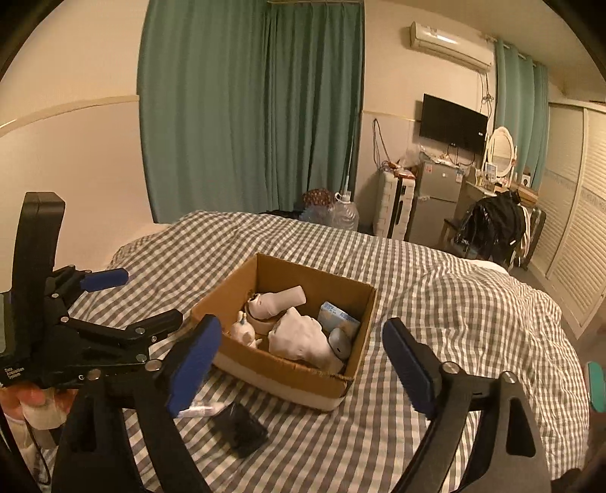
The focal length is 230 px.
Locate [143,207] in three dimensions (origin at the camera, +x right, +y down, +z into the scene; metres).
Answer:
(-0.661, -0.198, 0.793)

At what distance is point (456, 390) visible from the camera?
2.42 inches

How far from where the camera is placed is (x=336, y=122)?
6.700ft

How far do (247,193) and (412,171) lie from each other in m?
1.48

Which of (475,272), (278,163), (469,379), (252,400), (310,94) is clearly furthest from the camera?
(278,163)

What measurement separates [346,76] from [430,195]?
138.7cm

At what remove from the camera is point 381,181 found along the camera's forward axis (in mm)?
1878

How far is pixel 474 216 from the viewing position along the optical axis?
112.4 centimetres

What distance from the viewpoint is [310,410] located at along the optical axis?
0.28 metres

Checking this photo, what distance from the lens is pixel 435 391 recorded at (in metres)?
0.07

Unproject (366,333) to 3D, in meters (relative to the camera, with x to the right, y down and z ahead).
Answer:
(0.082, 0.100, 0.282)

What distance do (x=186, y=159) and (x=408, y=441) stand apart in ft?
4.49

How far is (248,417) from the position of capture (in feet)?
0.76

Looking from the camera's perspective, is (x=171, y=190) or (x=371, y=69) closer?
(x=171, y=190)

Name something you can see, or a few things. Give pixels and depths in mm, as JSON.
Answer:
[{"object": "white cloth", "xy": [299, 337], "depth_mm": 332}]

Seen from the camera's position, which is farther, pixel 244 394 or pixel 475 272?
pixel 475 272

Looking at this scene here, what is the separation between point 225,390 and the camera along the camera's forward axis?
28.9cm

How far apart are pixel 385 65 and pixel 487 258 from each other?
191.2 cm
